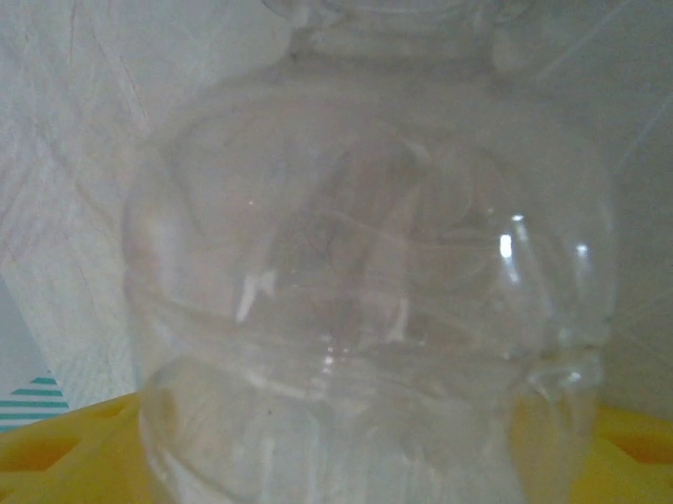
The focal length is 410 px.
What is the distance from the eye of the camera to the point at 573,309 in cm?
7.6

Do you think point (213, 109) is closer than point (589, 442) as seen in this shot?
No

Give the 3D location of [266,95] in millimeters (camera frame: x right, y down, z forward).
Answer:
(-14, -35, 90)

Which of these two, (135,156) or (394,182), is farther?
(135,156)

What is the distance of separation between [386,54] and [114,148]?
0.315 feet

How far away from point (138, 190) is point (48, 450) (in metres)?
0.083

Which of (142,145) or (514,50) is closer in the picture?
(514,50)

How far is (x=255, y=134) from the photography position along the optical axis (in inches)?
3.80

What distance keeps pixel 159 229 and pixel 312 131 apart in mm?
70

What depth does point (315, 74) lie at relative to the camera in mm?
82

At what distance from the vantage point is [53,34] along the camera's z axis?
12.1 centimetres

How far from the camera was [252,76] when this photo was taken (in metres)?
0.090

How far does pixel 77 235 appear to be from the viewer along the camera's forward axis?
17.0 centimetres

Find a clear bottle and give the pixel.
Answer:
(359, 273)

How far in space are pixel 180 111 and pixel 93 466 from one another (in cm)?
8.2

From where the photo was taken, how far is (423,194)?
3.21 inches

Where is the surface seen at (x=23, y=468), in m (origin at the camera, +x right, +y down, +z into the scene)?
(-0.052, 0.036, 0.069)

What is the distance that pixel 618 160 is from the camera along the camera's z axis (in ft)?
0.204
